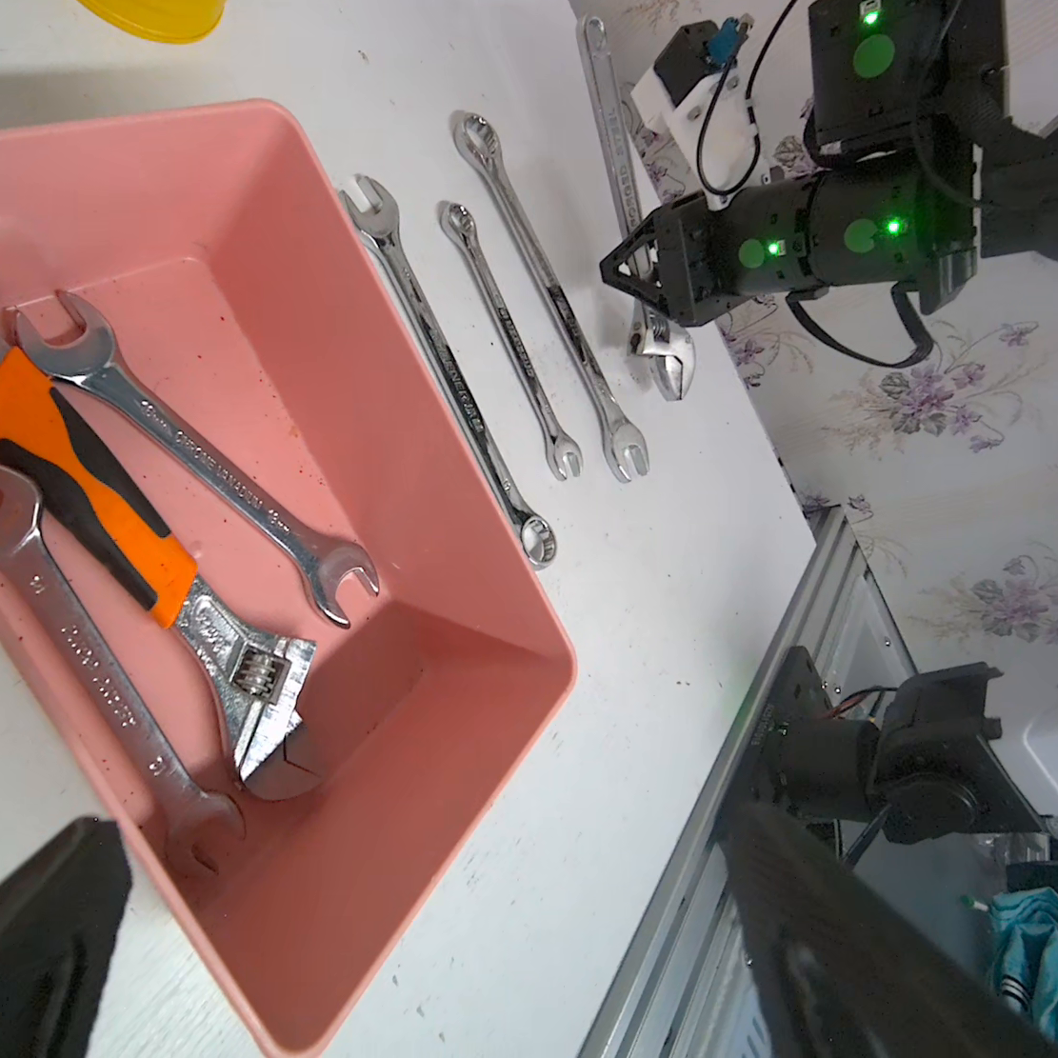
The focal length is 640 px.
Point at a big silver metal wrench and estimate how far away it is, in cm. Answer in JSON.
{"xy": [478, 143], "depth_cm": 43.3}
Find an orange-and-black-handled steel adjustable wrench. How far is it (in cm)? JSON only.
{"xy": [9, 401], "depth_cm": 21.5}
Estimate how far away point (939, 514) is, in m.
0.638
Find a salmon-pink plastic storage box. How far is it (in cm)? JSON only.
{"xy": [180, 214], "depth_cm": 25.0}
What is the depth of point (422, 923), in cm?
28.2
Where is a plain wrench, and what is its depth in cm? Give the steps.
Pixel: (377, 222)
Edge pixels: (356, 177), (553, 558)
Size in pixels = √((553 − 356)² + (558 − 177)²) = 429 px
Physical size ≈ 23.4 cm
Depth = focal length × physical size ÷ size in pixels = 640 × 23.4 ÷ 429 = 34.9 cm
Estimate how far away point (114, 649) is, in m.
0.229
